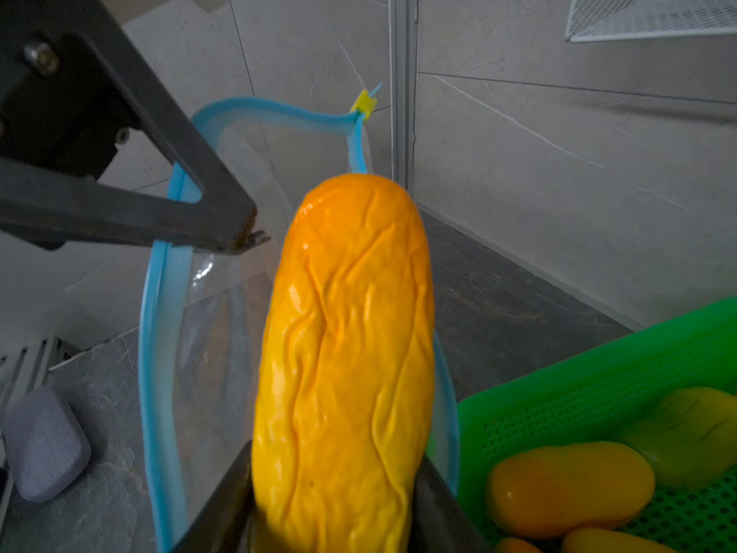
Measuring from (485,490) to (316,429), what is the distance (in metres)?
0.257

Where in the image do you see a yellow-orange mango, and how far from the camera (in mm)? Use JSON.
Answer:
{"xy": [346, 359], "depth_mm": 70}

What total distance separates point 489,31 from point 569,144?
18.7cm

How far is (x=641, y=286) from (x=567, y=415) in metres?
0.237

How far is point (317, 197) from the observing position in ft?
0.267

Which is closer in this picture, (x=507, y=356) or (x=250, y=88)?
(x=507, y=356)

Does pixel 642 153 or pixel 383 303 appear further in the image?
pixel 642 153

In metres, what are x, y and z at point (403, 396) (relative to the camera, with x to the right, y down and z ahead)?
(0.007, 0.025, 0.070)

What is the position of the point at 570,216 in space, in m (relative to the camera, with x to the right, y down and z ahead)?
(0.272, -0.076, 0.452)

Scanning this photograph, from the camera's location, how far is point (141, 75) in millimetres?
82

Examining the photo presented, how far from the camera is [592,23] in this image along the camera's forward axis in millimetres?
290

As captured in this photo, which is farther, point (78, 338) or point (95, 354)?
point (78, 338)

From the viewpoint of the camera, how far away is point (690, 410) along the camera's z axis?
28.0cm

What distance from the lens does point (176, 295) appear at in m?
0.087

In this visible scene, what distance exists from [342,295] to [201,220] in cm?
4.6

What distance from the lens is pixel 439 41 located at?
52.7 centimetres

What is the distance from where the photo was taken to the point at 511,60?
444mm

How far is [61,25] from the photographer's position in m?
0.072
